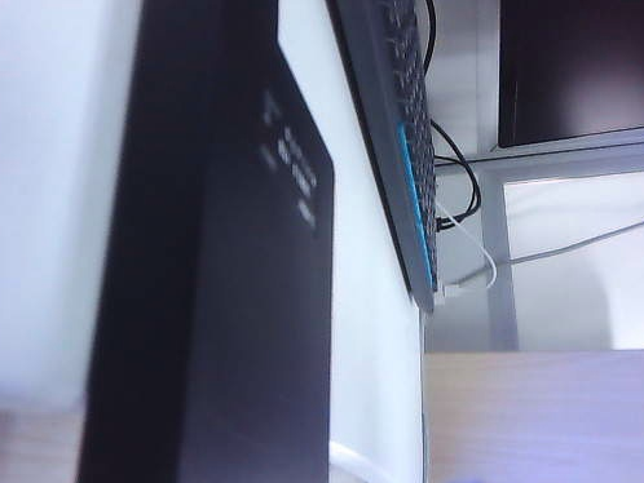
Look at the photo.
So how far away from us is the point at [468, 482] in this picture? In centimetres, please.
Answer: ~58.9 centimetres
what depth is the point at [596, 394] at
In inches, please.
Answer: ~23.6 inches
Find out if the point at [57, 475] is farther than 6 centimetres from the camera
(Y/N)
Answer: Y
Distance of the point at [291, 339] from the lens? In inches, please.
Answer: ~4.4 inches
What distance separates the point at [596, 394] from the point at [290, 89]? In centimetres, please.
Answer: ~59.0 centimetres
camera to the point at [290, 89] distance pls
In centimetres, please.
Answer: ~12.1 centimetres
